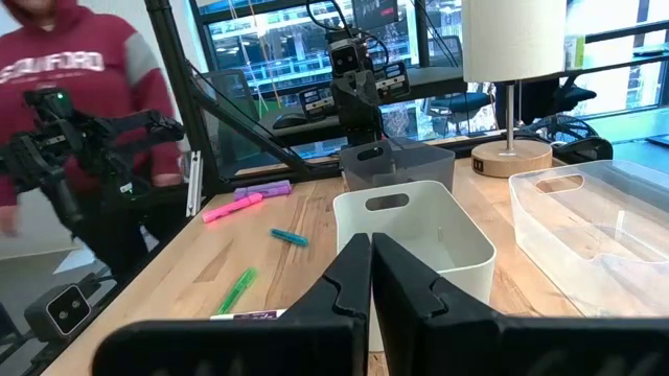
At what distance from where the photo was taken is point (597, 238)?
40.1 centimetres

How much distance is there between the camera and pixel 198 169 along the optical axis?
0.740 meters

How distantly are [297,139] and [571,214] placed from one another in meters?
0.558

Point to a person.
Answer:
(105, 68)

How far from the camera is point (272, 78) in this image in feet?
12.717

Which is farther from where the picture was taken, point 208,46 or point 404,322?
point 208,46

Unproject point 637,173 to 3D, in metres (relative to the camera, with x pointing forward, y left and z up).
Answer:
(0.478, -0.420, 0.021)

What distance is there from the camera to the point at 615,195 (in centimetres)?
48.5

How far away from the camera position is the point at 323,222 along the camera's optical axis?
0.565 metres

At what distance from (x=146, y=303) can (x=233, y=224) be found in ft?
0.704

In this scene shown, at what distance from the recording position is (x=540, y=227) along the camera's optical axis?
34.7 centimetres

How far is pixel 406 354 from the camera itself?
0.225 ft

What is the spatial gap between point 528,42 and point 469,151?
275mm

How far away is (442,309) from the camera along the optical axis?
0.060 meters

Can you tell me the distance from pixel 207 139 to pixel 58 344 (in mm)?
472

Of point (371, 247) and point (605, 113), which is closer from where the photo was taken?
point (371, 247)

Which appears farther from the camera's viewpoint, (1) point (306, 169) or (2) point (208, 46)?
(2) point (208, 46)

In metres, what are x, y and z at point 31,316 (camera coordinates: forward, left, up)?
(0.363, 0.334, -0.139)
